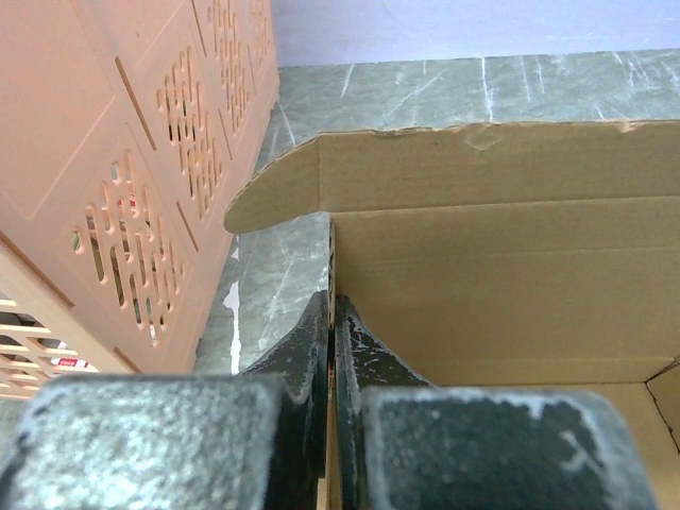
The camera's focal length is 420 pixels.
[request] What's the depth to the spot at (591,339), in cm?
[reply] Estimated at 21.6 cm.
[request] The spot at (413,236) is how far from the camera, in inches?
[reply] I'd estimate 6.1 in.
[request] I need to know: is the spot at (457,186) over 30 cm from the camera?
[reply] no
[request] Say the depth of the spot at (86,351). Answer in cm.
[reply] Approximately 16.2 cm.
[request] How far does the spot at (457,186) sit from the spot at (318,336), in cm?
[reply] 7.2 cm or so.
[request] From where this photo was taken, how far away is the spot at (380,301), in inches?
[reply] 7.3 in, roughly.
